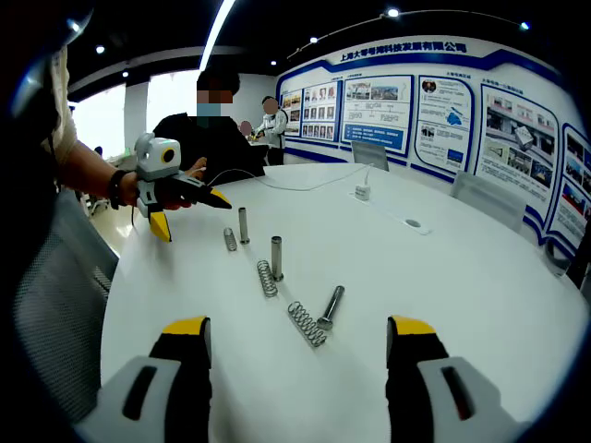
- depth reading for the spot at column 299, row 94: 10.8 feet
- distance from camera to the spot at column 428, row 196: 2.2 feet
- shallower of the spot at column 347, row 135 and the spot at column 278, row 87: the spot at column 347, row 135
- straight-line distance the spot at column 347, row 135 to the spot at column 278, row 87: 8.9 feet
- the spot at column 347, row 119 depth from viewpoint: 8.2 feet
